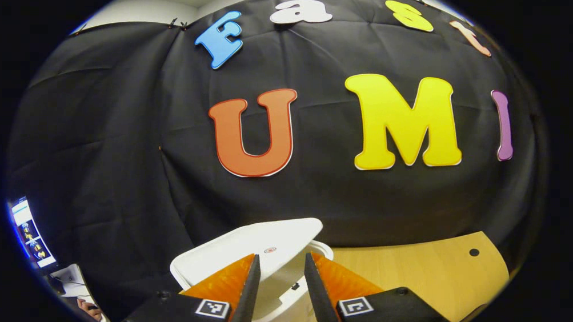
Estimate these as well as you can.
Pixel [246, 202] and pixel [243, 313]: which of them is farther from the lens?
Pixel [246, 202]
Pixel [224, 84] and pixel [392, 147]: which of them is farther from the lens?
Pixel [224, 84]
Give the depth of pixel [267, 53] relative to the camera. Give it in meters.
0.523 m
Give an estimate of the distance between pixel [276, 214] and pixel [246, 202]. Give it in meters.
0.110 m
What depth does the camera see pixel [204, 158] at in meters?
0.607 m
